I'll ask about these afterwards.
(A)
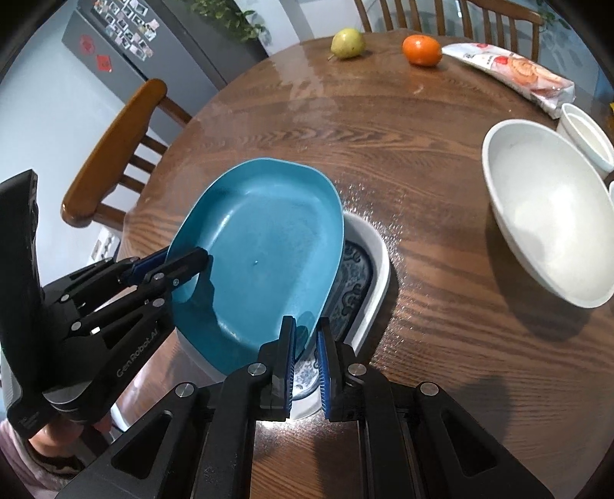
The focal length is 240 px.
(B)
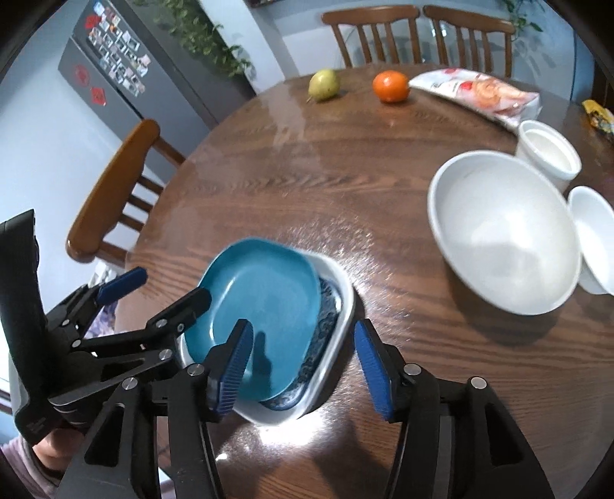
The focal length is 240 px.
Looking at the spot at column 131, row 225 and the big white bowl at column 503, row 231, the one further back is the spot at column 131, row 225.
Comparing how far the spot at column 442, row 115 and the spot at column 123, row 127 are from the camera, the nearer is the spot at column 442, row 115.
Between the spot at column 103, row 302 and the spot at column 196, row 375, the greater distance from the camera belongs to the spot at column 103, row 302.
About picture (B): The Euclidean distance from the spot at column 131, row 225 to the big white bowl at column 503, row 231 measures 65.6 centimetres.
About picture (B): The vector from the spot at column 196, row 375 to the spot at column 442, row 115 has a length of 40.1 centimetres.
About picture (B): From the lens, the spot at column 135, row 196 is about 46.2 centimetres away.
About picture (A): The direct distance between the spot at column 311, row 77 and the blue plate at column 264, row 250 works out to 32.3 centimetres.
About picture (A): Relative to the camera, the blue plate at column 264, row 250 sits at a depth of 15.5 centimetres.
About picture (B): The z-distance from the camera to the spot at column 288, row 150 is 32.3 centimetres.
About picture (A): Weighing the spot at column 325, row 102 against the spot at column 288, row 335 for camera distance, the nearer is the spot at column 288, row 335.
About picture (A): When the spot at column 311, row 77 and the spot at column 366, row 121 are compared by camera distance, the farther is the spot at column 311, row 77.
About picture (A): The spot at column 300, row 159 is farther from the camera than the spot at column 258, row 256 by 7.1 centimetres.
